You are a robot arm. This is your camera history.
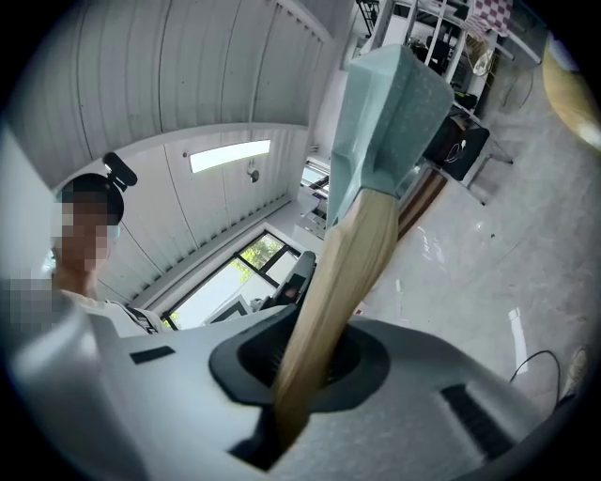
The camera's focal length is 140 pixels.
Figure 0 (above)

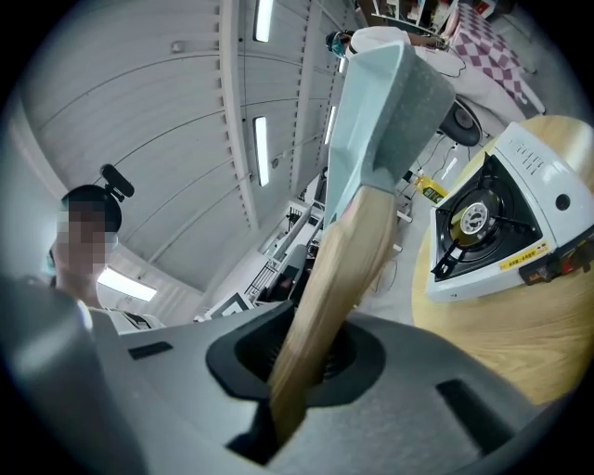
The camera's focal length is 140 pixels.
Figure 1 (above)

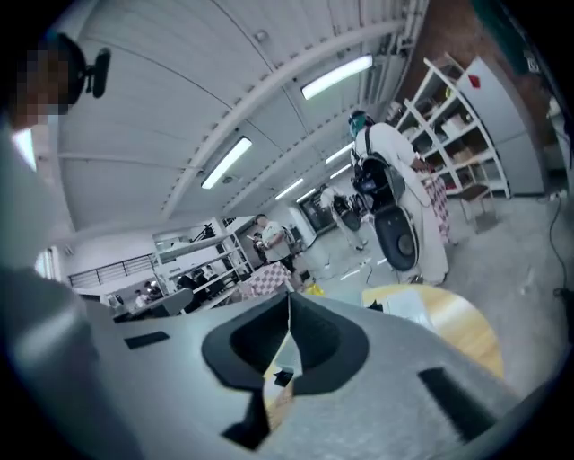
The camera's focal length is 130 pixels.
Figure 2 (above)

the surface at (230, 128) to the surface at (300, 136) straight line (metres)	1.91
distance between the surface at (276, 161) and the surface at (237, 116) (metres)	2.04
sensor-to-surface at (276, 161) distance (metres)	3.41
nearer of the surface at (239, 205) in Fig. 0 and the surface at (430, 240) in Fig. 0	surface at (430, 240) in Fig. 0
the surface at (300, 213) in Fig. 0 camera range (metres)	3.75
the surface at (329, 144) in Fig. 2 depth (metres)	3.76
